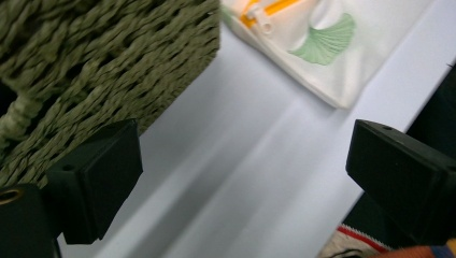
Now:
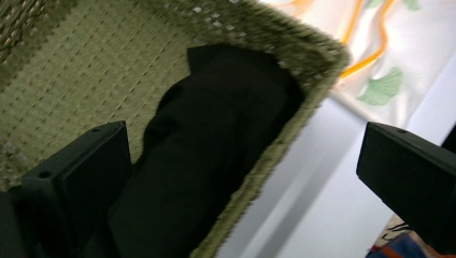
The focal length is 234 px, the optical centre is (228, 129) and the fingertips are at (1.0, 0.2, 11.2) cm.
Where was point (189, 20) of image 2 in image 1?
out of view
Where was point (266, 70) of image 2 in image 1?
out of view
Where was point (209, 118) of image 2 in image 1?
out of view
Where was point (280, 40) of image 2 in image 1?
out of view
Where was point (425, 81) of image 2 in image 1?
[389, 40]
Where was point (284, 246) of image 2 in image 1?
out of view
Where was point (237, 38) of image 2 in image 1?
out of view
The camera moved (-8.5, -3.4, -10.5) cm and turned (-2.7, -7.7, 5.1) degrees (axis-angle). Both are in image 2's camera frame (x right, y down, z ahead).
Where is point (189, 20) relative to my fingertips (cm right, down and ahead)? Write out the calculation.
Match in image 1: out of view, so can't triangulate
Depth by eye ≈ 27.8 cm
Right of the camera = (x − centre x) × depth ÷ focal length = (189 − 228) × 27.8 ÷ 234 = -4.6 cm
Down from the camera = (y − centre y) × depth ÷ focal length = (20 − 129) × 27.8 ÷ 234 = -12.9 cm
From the fingertips = (right, down, depth) − fingertips = (-4.6, -12.9, 27.8) − (1.0, 0.2, 11.2) = (-5.6, -13.1, 16.6) cm
Between the fingers? no
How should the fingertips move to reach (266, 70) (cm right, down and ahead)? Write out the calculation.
Match in image 1: out of view, so can't triangulate
Depth by eye ≈ 22.7 cm
Right of the camera = (x − centre x) × depth ÷ focal length = (266 − 228) × 22.7 ÷ 234 = 3.7 cm
Down from the camera = (y − centre y) × depth ÷ focal length = (70 − 129) × 22.7 ÷ 234 = -5.7 cm
From the fingertips = (right, down, depth) − fingertips = (3.7, -5.7, 22.7) − (1.0, 0.2, 11.2) = (2.7, -5.9, 11.5) cm
Between the fingers? no
